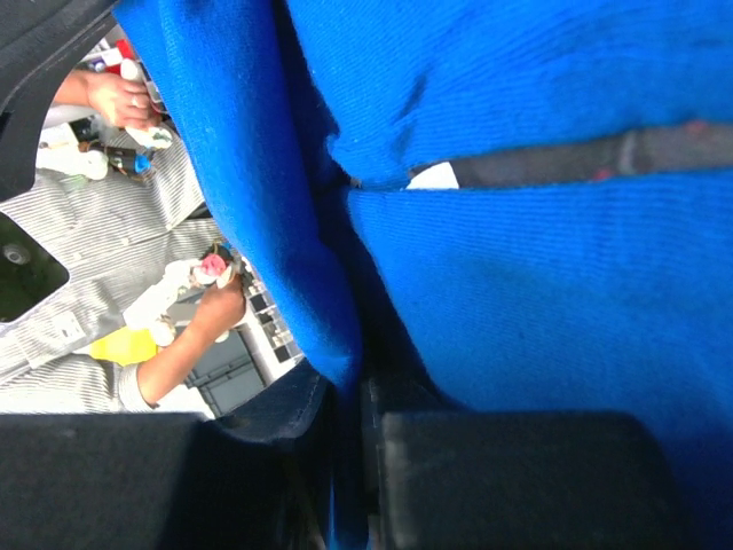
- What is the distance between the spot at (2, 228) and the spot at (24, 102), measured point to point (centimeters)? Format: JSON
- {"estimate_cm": 7}
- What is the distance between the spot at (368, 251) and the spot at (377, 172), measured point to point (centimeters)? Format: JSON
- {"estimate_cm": 2}
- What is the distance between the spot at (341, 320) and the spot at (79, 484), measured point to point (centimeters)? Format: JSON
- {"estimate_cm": 8}
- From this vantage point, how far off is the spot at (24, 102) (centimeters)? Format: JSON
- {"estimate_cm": 13}
